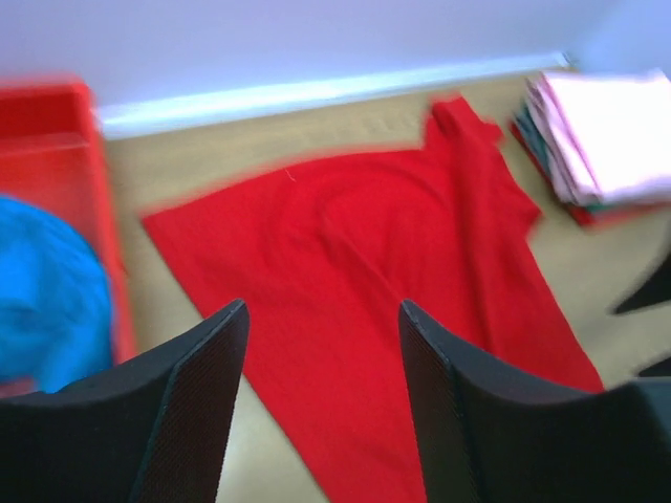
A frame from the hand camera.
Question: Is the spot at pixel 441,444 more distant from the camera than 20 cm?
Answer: No

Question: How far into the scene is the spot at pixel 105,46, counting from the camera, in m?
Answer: 0.452 m

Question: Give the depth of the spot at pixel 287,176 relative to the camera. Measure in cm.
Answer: 53.3 cm

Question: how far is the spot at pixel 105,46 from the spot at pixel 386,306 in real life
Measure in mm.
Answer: 431 mm

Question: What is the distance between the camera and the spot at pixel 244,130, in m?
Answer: 0.555 m

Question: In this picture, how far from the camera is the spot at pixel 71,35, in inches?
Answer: 16.9 in

